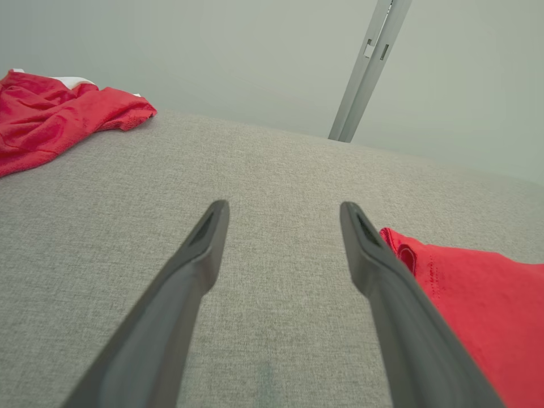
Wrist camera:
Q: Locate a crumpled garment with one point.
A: (7, 125)
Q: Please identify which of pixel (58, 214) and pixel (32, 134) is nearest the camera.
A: Pixel (58, 214)
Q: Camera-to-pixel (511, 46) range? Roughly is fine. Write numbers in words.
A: Sixty-three centimetres
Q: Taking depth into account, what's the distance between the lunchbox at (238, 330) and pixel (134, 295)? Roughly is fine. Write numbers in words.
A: No lunchbox in this image
